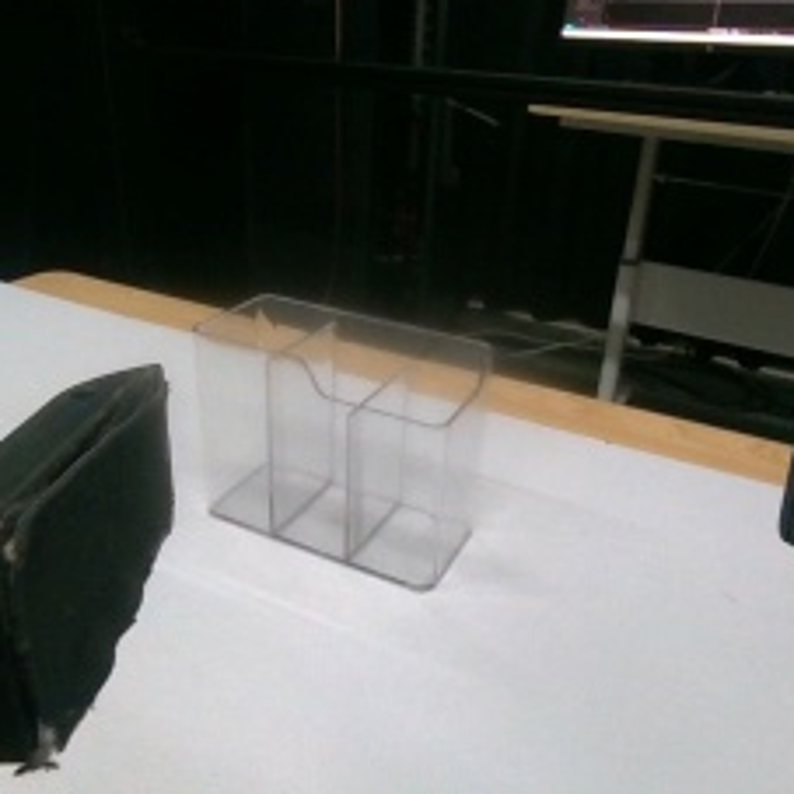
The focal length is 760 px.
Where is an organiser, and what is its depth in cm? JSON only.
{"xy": [316, 463], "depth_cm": 34.2}
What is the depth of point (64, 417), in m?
0.080
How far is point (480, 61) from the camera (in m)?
2.111
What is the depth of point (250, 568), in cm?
35.4
